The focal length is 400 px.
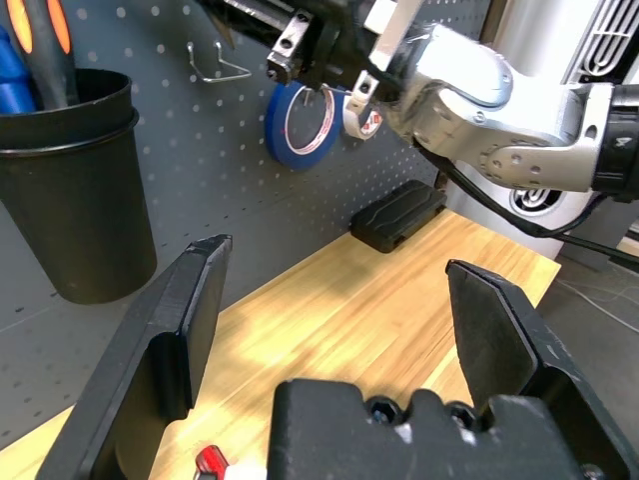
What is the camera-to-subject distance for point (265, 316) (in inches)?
19.81

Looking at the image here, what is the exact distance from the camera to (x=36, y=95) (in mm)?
206

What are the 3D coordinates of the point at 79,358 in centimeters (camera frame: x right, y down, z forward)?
(-21.4, 10.3, 35.6)

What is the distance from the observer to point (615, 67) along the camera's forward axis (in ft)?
2.449

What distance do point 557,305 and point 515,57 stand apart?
1028 mm

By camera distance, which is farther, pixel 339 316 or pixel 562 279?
pixel 562 279

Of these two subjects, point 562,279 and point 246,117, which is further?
point 562,279

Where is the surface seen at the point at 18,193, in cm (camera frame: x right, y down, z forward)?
(-14.1, -2.5, 18.6)

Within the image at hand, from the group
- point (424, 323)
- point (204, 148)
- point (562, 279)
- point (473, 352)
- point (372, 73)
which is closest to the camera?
point (473, 352)

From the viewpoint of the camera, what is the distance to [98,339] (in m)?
0.363

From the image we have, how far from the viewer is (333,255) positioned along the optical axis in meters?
0.608

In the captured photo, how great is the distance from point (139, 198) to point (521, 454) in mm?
219

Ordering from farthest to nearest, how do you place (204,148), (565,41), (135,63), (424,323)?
(565,41)
(424,323)
(204,148)
(135,63)

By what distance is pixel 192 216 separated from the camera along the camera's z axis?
38.1 cm

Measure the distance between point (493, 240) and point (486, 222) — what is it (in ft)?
1.292

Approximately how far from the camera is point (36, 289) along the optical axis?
298 mm

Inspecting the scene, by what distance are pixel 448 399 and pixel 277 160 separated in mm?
318

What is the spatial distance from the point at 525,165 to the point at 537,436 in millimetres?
206

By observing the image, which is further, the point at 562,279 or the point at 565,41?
the point at 562,279

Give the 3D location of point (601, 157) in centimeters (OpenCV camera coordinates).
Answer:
(15.6, -4.8, 20.7)

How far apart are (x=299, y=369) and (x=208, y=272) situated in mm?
369

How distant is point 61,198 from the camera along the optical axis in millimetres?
187

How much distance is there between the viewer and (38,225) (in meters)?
0.198
